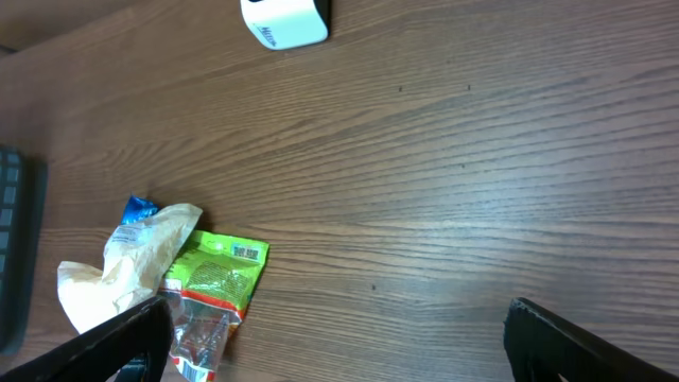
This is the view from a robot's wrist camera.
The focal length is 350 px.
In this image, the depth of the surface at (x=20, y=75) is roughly 707 millimetres.
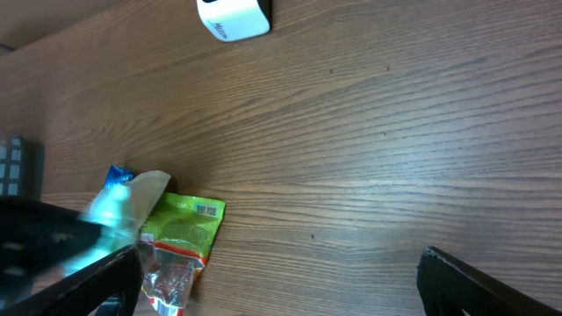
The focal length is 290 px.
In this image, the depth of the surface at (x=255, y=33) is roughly 401 millimetres.
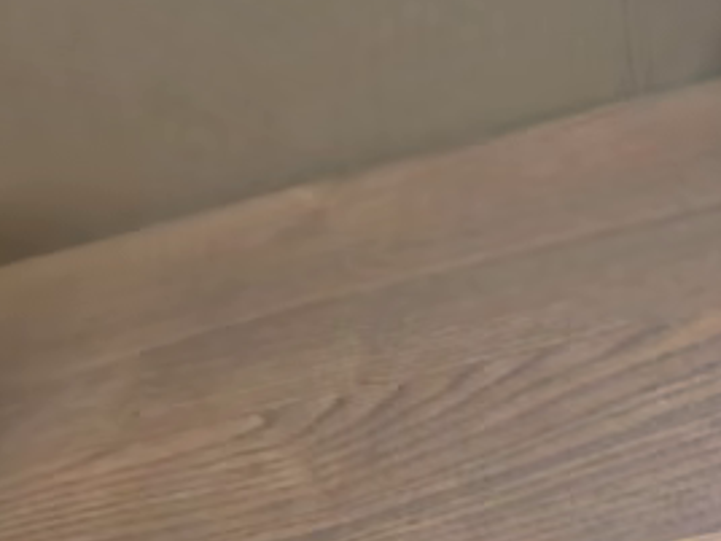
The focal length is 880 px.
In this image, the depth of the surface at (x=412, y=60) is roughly 602 millimetres.
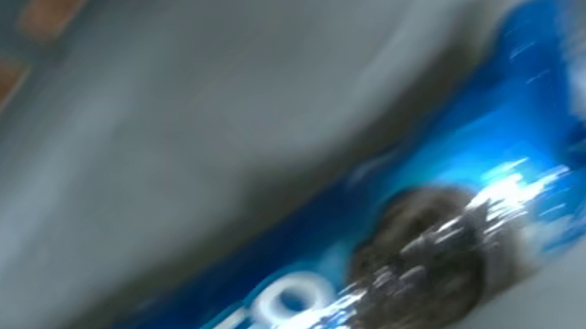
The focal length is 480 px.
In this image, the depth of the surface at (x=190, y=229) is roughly 162 millimetres.
